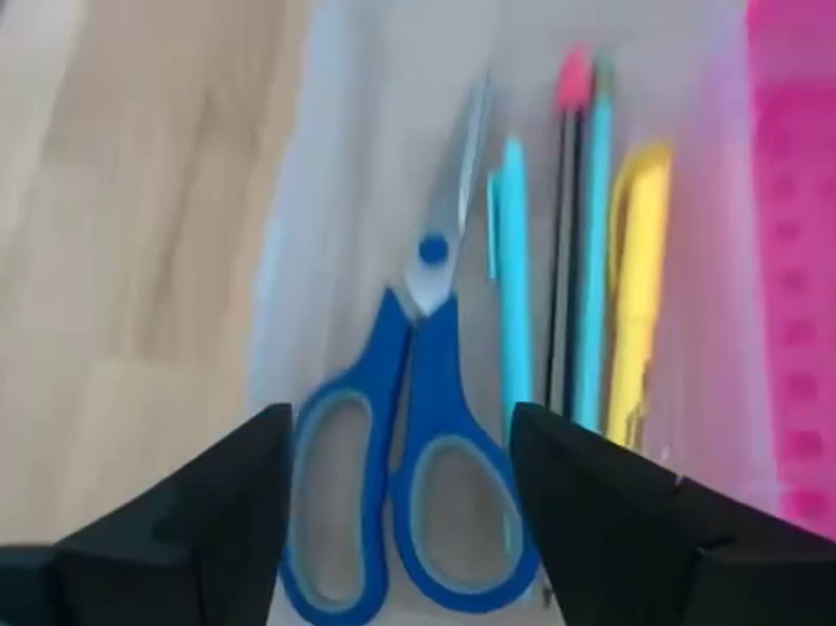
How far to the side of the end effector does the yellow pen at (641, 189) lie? Close to 8.2 cm right.
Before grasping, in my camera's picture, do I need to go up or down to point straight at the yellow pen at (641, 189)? Move the hand up.
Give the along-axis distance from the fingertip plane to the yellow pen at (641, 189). About 9.1 cm, forward only.
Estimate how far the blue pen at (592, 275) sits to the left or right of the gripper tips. Maybe 6.5 cm right.
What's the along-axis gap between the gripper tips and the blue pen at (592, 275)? 7.8 cm along the approach axis.
